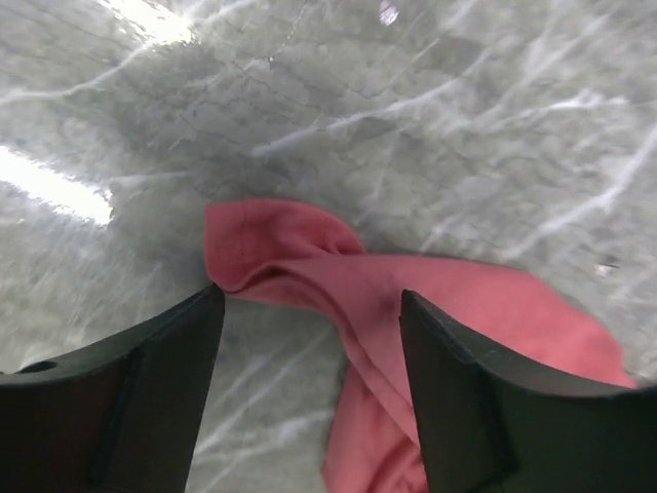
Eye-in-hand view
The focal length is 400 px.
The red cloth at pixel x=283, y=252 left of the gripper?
Yes
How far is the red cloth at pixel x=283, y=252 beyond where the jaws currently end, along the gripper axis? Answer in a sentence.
To be level with the red cloth at pixel x=283, y=252, the gripper must still advance 0.012 m.
